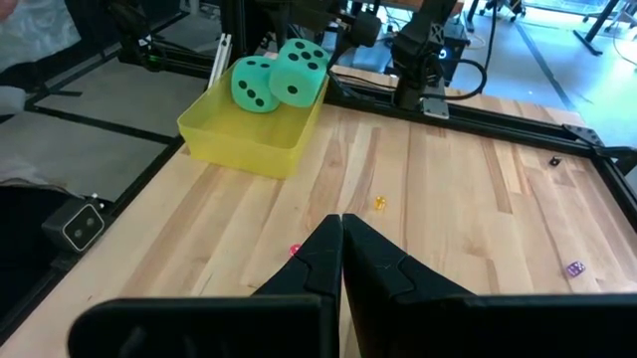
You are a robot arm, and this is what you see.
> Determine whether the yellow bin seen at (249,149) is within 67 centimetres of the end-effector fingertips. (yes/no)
yes
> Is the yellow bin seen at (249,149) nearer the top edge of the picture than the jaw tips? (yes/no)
yes
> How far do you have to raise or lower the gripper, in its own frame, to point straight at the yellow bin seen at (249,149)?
down 7.1 centimetres
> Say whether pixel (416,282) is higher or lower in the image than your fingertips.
lower
